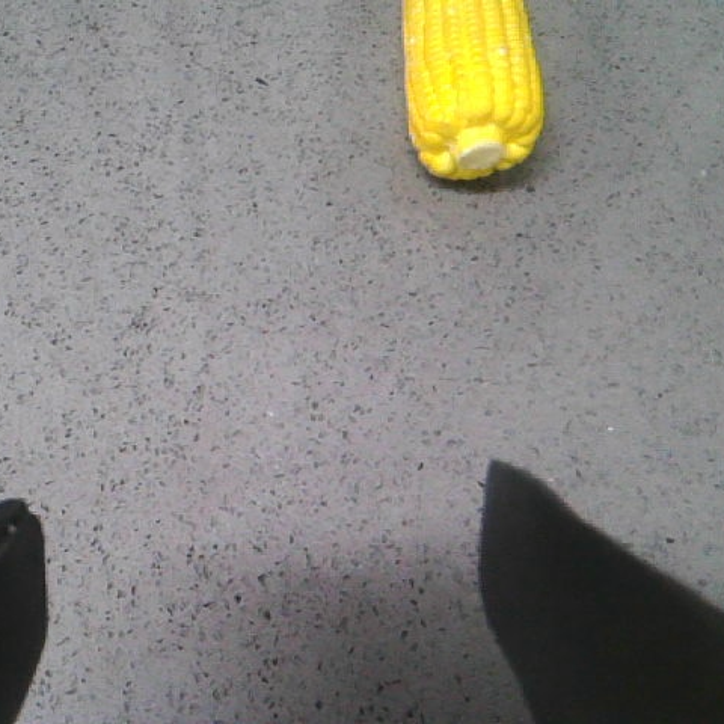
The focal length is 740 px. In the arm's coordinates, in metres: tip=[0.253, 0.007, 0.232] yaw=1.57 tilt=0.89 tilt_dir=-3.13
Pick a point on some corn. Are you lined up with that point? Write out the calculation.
Corn: at (474, 83)
Going straight down, the gripper lands at: (280, 662)
Error right in the image ≈ 0.079 m
Error up in the image ≈ 0.190 m
Image right, in the arm's axes = (cos(yaw), sin(yaw)) = (cos(1.57), sin(1.57)) = (0.001, 1.000)
Image up, in the arm's axes = (-sin(yaw), cos(yaw)) = (-1.000, 0.001)
Move = error right × image right + error up × image up = 0.079 × (0.001, 1.000) + 0.190 × (-1.000, 0.001) = (-0.190, 0.079) m
Target = tip + move = (0.253, 0.007) + (-0.190, 0.079) = (0.063, 0.086) m
Distance to move = √((-0.190)² + 0.079²) = 0.206 m
Lined up (within 0.02 m)? 0.206 ≥ 0.02, so no
